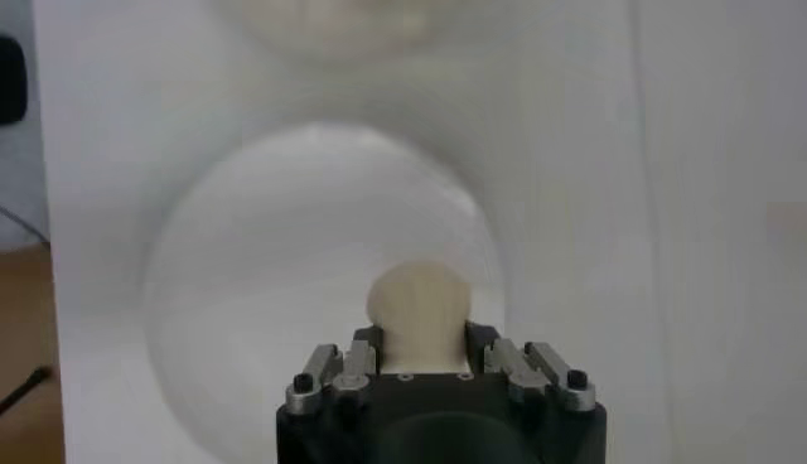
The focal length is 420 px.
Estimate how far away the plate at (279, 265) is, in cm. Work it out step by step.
Physical size ≈ 30.4 cm
Opposite edges: (153, 366), (460, 184)
Apparent size = √((460 − 153)² + (366 − 184)²) = 357 px
Distance from the camera = focal length × physical size / apparent size = 420 × 30.4 / 357 = 35.8 cm
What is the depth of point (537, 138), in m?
0.44
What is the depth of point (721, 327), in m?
0.48
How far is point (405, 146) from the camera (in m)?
0.38
